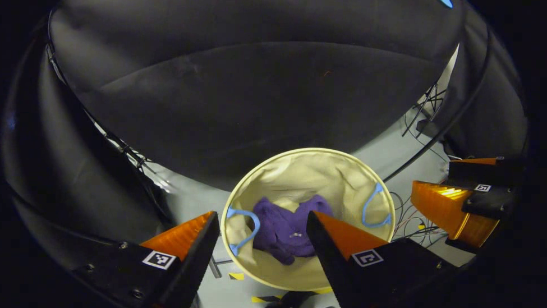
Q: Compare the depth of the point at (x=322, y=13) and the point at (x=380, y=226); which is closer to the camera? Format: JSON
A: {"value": "point at (x=322, y=13)"}
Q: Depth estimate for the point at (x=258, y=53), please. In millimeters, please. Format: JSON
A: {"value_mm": 310}
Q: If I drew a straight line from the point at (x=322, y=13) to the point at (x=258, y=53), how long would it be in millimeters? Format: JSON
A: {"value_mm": 175}
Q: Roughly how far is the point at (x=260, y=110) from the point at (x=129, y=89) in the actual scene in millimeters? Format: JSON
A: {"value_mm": 335}
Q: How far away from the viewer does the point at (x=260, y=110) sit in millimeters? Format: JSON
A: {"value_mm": 442}
